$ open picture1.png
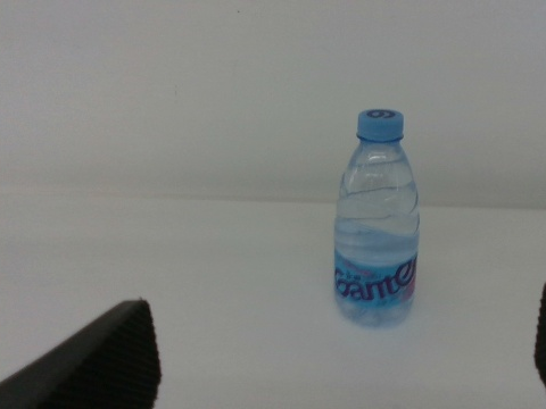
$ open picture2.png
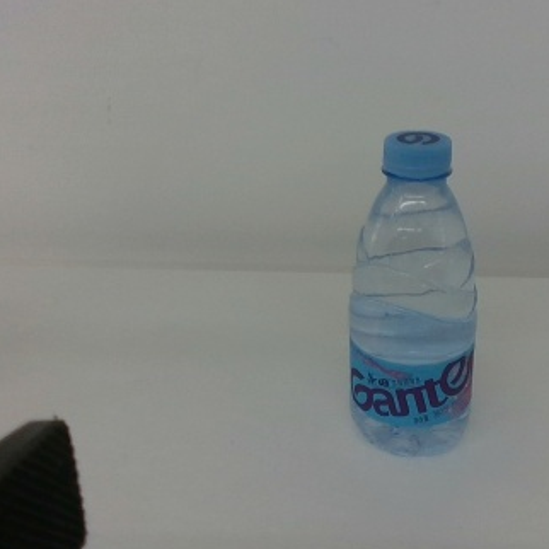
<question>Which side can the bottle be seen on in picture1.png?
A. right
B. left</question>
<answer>A. right</answer>
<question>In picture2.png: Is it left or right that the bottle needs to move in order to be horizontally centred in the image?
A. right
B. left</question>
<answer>B. left</answer>
